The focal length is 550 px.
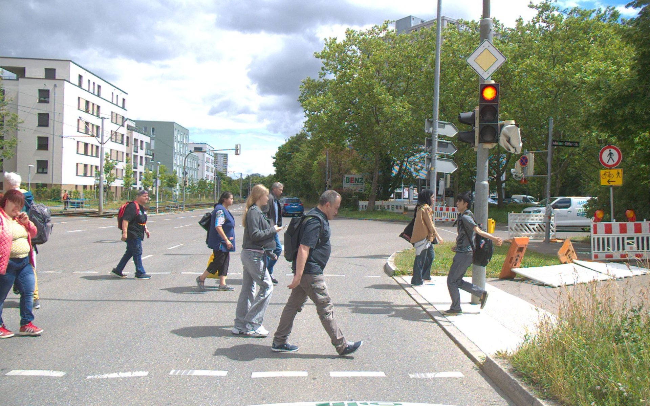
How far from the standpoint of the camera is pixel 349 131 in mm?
47468

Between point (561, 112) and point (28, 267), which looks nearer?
point (28, 267)

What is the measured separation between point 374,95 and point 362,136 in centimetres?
344

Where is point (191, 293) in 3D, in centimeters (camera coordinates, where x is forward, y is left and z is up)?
(878, 223, -143)

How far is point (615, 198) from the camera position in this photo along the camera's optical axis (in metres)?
18.8

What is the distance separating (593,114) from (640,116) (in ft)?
4.69

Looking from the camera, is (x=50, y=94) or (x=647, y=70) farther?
(x=50, y=94)

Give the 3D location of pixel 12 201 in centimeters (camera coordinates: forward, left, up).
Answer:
(586, 341, -2)

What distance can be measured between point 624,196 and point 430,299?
1337 cm

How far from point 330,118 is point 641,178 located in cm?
2663

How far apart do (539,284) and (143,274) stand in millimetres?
7311

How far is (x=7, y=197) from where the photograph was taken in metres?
5.92

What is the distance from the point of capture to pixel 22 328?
6.07 m

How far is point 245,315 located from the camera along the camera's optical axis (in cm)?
613

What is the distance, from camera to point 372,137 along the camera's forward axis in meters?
47.6

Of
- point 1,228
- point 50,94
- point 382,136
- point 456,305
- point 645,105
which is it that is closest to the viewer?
point 1,228

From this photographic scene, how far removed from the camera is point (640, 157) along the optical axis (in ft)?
64.0

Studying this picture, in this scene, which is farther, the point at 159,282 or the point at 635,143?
the point at 635,143

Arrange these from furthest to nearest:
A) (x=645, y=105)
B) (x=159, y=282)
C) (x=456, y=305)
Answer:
(x=645, y=105), (x=159, y=282), (x=456, y=305)

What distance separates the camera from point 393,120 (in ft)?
134

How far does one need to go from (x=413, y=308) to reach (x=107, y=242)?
13528mm

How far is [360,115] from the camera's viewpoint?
46936 millimetres

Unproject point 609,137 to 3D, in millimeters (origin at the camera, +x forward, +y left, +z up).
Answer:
(17347, -8873, 1890)
